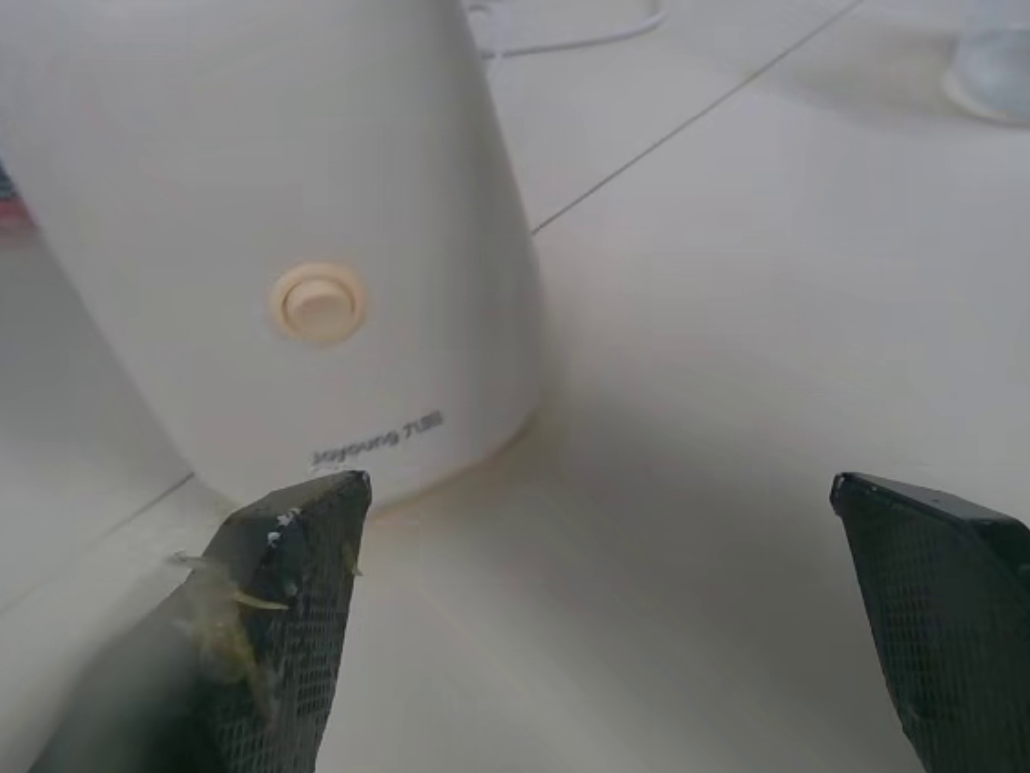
**Question:** Tell me the distance from the camera to the round switch. Measure in centimeters. Just the number.
**Answer:** 17.5

**Question:** For my lab report, what is the width of the round switch? Measure in centimeters. Just the number.
**Answer:** 2.2

